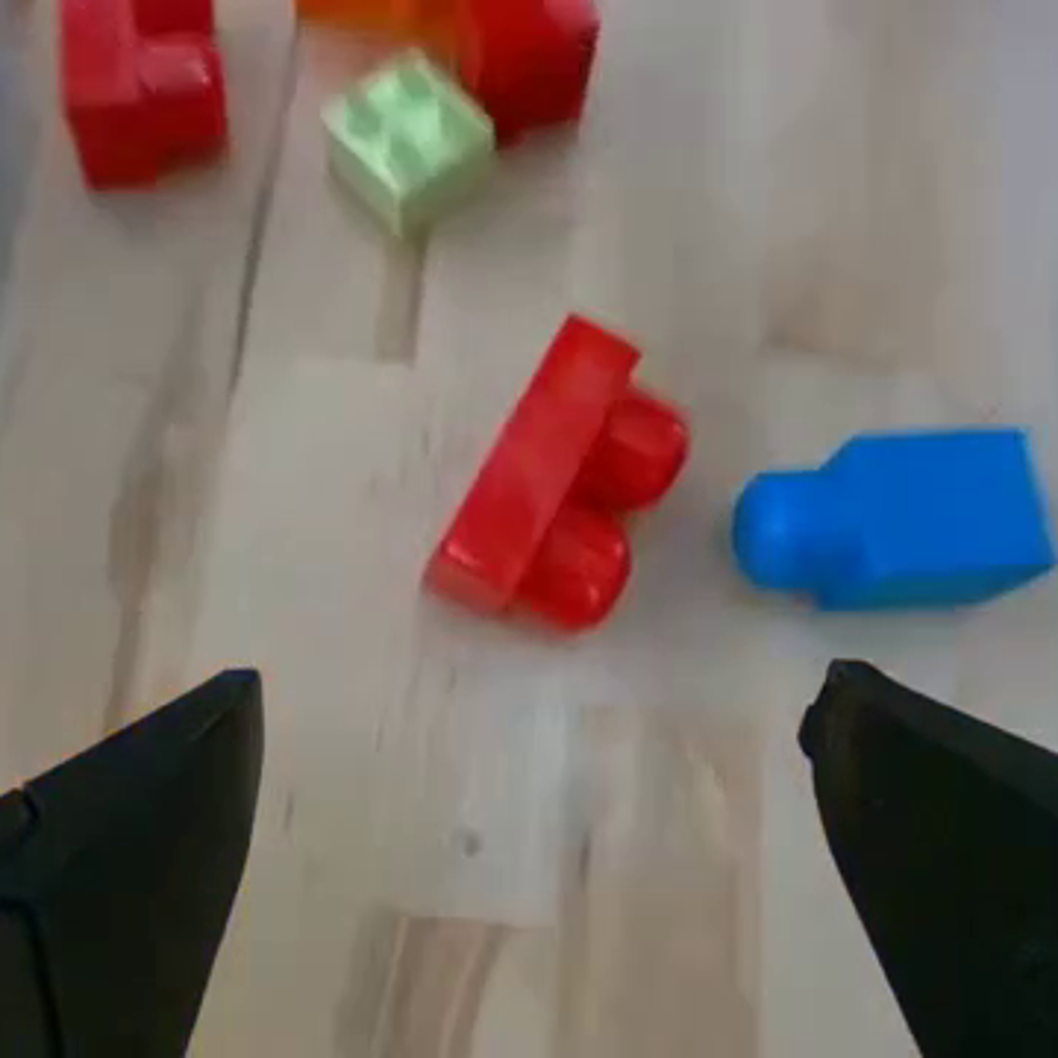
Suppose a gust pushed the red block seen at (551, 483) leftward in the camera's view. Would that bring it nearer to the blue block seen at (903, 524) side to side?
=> no
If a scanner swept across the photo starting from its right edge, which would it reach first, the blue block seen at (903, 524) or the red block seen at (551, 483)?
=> the blue block
